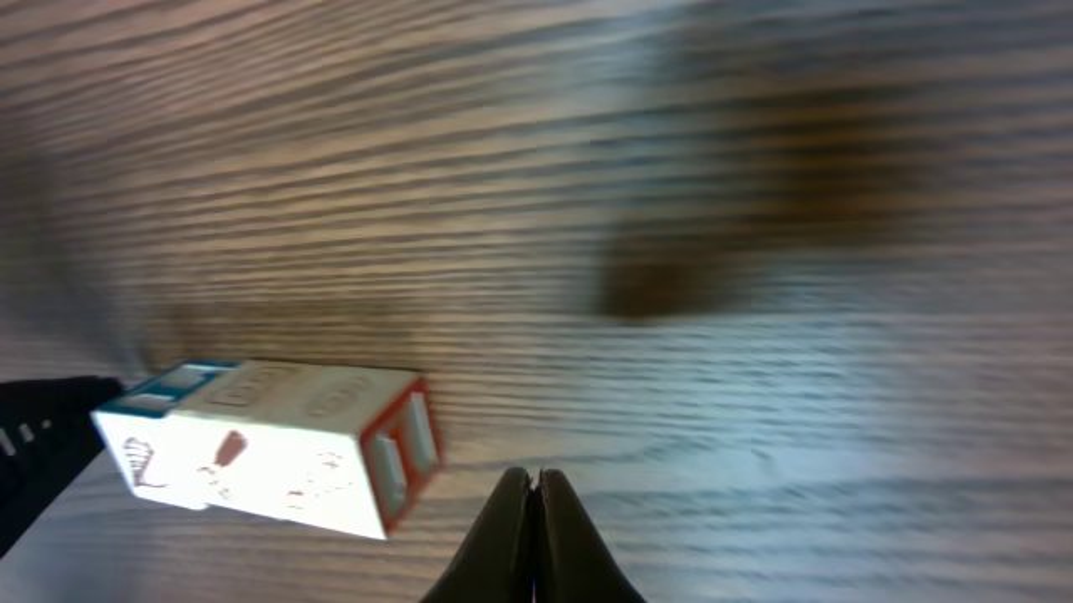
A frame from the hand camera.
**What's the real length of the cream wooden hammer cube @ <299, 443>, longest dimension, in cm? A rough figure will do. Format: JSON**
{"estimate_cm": 10}

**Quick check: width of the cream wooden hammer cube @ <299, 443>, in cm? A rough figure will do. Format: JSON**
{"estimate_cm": 4}

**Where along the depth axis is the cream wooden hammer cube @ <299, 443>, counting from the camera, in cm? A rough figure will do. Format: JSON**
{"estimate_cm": 12}

